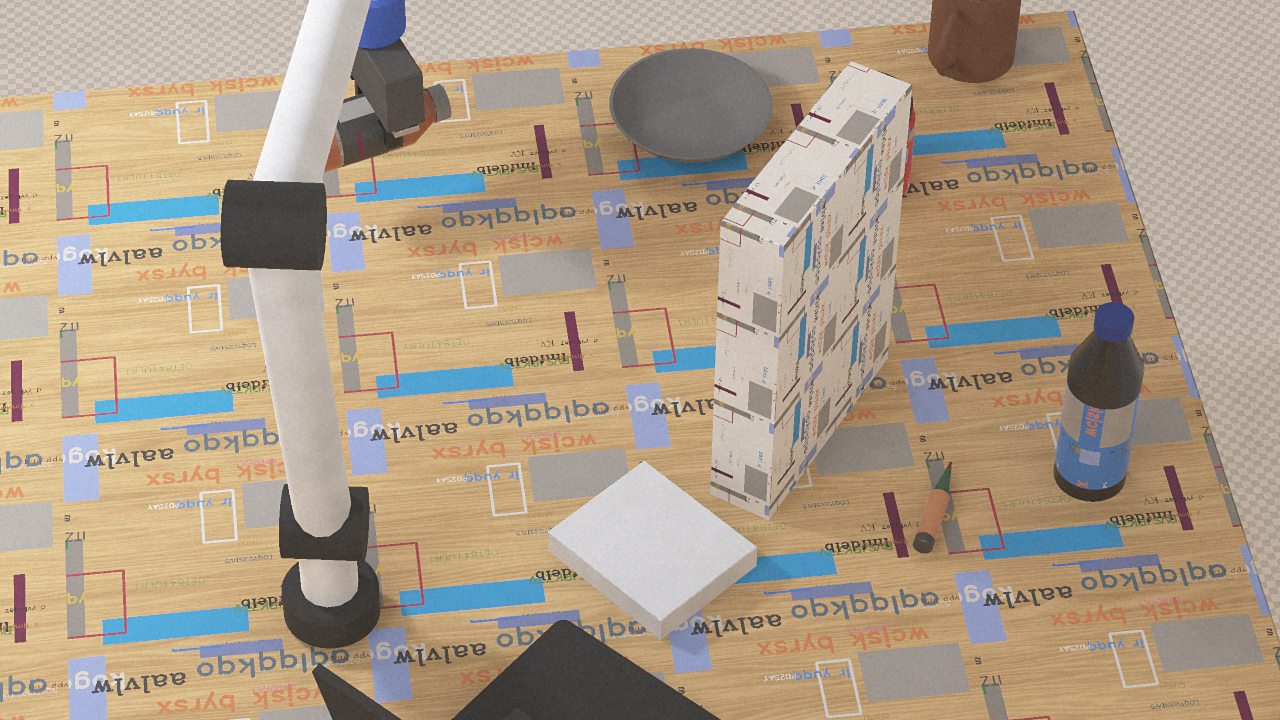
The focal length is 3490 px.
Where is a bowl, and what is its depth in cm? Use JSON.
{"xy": [690, 104], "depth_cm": 308.2}
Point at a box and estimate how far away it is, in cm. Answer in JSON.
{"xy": [807, 288], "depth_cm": 261.9}
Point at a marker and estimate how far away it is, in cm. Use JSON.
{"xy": [933, 514], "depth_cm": 274.5}
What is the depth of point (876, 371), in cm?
286.5
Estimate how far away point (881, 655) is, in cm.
266.9
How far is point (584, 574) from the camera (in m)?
2.711
